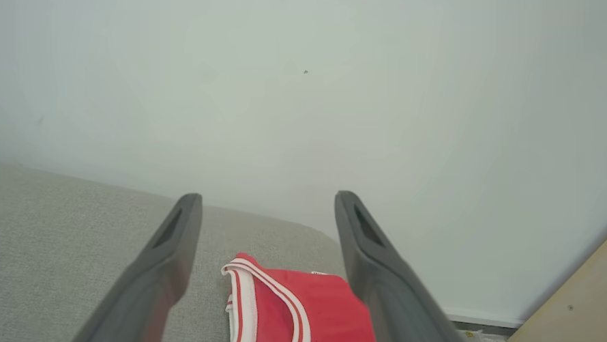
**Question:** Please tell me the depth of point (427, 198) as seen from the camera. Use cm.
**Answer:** About 72.7 cm

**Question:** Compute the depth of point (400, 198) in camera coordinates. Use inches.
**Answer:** About 28.1 in

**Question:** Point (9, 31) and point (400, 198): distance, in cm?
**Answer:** About 71.6 cm

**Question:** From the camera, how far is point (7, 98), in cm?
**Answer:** About 47.7 cm

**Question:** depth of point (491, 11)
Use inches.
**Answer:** About 22.7 in

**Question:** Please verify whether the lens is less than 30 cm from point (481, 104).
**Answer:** No

